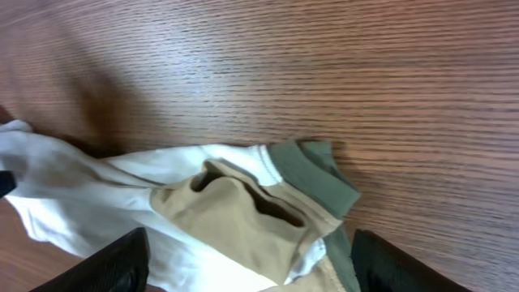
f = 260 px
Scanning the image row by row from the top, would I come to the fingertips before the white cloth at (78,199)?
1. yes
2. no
2
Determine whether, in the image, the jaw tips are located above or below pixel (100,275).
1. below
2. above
2
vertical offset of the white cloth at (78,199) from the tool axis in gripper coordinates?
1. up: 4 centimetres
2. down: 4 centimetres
2
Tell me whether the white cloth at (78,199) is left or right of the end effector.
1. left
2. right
1
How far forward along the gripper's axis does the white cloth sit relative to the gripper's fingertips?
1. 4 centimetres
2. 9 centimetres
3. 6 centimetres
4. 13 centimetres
2
